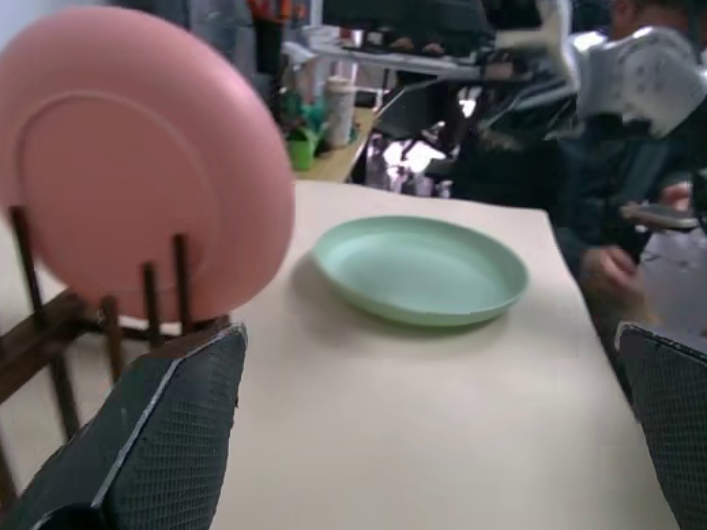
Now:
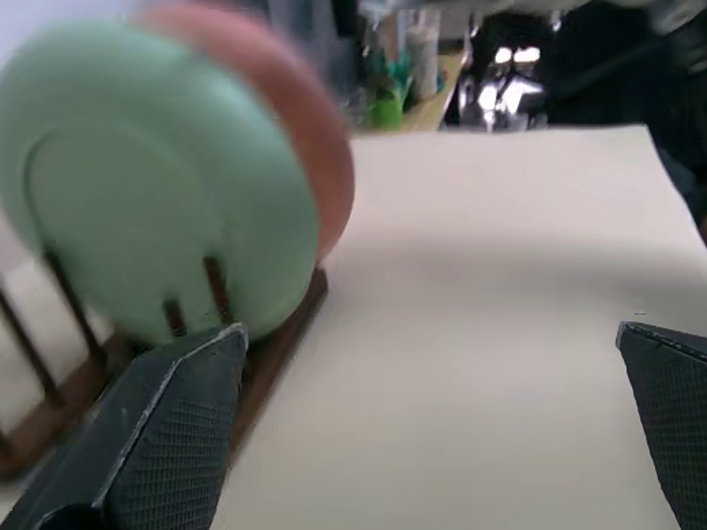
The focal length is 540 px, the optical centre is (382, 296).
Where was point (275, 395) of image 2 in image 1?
hidden
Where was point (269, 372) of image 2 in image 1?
hidden
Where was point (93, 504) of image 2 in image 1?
on the gripper
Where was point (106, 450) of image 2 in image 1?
on the gripper
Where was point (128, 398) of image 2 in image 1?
on the gripper
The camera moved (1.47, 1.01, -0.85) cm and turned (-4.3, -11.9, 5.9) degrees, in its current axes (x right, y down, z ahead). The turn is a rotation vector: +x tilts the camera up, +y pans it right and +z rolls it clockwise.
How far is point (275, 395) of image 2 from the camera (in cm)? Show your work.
In image 1: hidden, so can't triangulate
Depth ≈ 31.7 cm
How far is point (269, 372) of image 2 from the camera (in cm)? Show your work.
In image 1: hidden, so can't triangulate
Depth ≈ 31.7 cm
